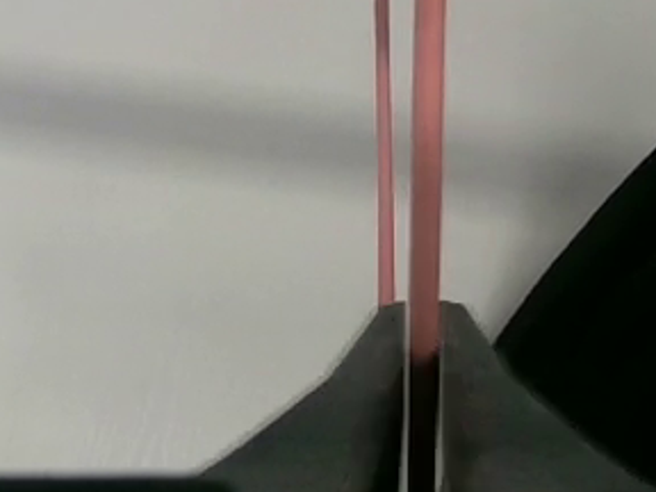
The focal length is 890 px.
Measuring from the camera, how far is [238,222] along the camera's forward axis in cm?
53.3

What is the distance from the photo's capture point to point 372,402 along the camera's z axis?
0.10 m

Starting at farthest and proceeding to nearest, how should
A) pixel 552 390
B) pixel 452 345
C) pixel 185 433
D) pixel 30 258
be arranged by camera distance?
pixel 30 258
pixel 185 433
pixel 552 390
pixel 452 345

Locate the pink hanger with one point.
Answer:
(427, 76)

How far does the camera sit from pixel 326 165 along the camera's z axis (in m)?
0.54

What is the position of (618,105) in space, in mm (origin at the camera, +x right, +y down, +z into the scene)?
(177, -86, 525)

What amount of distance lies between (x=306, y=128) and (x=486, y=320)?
0.520 feet

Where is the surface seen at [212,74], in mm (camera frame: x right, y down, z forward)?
(-70, -107, 558)

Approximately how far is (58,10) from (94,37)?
3.2 centimetres

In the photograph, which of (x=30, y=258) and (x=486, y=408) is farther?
(x=30, y=258)

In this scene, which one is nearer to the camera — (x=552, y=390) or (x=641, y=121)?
(x=552, y=390)

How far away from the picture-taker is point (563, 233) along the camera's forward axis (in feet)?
1.67

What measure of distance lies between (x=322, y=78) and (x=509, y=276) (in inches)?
6.60

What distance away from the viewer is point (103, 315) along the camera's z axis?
1.732 ft

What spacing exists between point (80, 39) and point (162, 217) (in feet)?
0.43

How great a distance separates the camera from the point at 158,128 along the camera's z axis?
0.55m

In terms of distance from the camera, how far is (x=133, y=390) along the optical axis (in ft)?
1.69

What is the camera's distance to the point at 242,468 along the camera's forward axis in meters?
0.08
